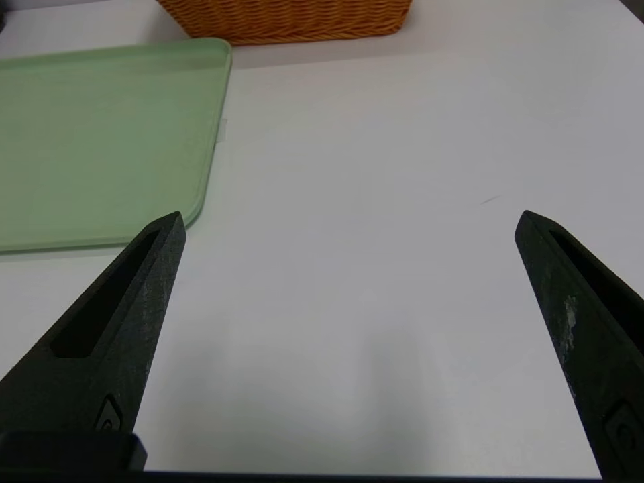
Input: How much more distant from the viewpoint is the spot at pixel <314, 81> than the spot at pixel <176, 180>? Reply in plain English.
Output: Seen from the camera, the spot at pixel <314, 81> lies further off than the spot at pixel <176, 180> by about 67 mm.
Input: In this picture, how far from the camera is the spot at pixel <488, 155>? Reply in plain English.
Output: The distance from the camera to the spot at pixel <488, 155> is 320 mm.
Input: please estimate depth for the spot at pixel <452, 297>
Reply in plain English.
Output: The spot at pixel <452, 297> has a depth from the camera of 251 mm.
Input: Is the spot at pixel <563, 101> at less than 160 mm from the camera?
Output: No.
